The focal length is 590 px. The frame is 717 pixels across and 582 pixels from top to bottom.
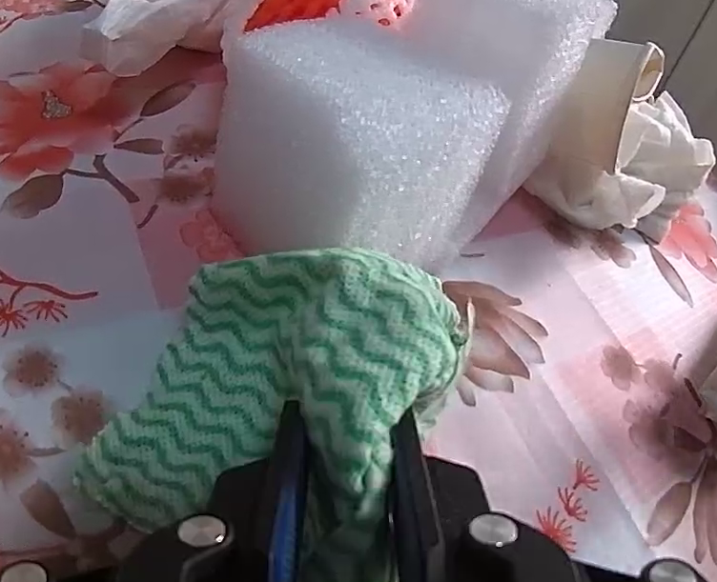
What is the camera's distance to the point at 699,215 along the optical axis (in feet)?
0.938

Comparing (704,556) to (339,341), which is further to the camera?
(704,556)

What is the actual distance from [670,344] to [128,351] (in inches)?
7.77

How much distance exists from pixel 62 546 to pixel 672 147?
0.267 meters

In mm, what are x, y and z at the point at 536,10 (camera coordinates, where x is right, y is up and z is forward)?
(46, 72, 135)

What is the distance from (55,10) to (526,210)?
25.0 centimetres

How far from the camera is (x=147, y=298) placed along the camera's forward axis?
162mm

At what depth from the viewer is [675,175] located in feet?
0.763

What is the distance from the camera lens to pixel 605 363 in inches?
7.69

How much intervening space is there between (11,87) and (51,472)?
166 mm

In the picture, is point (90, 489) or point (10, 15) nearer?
point (90, 489)

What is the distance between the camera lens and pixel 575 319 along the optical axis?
0.673ft

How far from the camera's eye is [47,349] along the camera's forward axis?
0.143 meters

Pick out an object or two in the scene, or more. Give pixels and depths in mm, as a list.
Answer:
- green cloth [314, 355]: 116 mm
- foam [361, 127]: 127 mm

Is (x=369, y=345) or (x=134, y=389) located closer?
(x=369, y=345)

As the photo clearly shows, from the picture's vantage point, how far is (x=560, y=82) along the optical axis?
0.142 metres

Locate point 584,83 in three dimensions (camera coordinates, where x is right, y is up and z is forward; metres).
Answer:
(0.082, 0.074, 0.192)

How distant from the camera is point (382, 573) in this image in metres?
0.091
